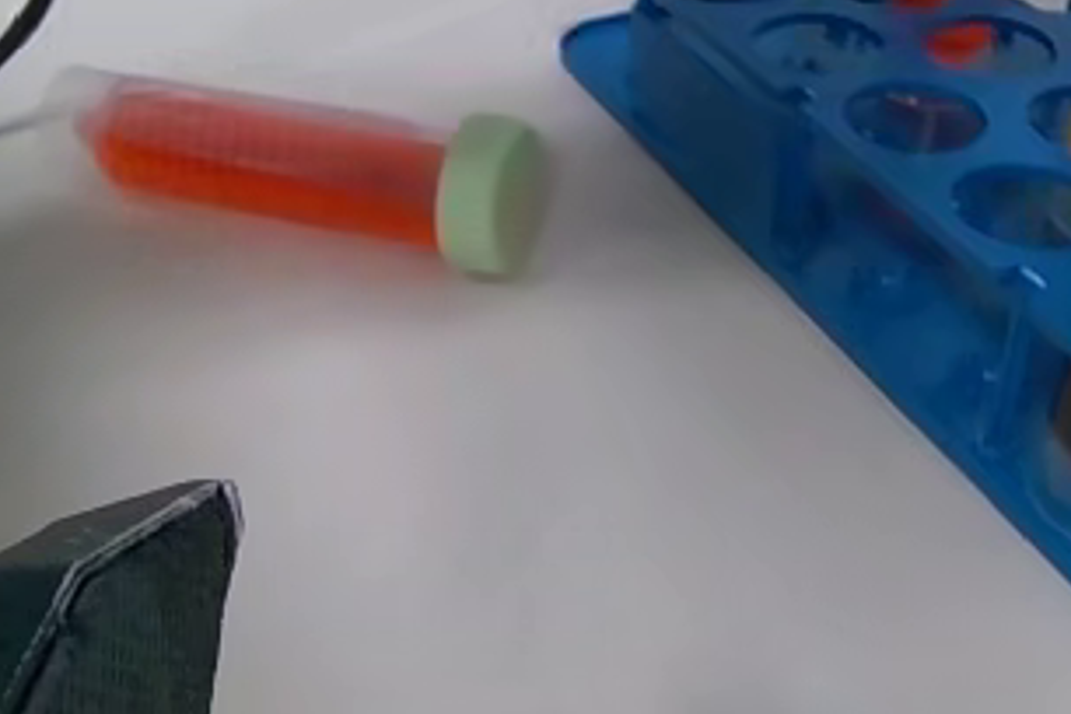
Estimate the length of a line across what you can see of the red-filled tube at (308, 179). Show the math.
Physical size ≈ 10.2 cm
Edges: (95, 159), (541, 202)
Size in pixels = √((541 - 95)² + (202 - 159)²) = 448 px
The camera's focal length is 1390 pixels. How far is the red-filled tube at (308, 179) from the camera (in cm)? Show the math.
Depth = focal length · physical size / size in pixels = 1390 · 10.2 / 448 = 31.6 cm
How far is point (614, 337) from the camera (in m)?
0.28
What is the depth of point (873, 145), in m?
0.25
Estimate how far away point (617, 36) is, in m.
0.37
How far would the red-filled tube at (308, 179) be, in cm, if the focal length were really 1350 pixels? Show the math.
Depth = focal length · physical size / size in pixels = 1350 · 10.2 / 448 = 30.7 cm
